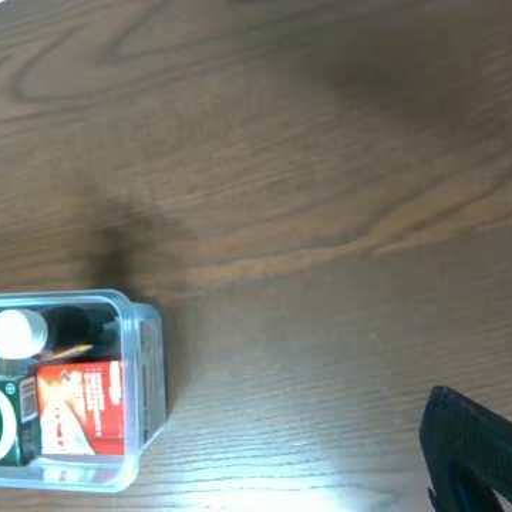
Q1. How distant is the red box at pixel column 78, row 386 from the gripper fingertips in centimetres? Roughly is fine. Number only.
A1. 27

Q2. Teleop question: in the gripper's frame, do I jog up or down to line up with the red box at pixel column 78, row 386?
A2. down

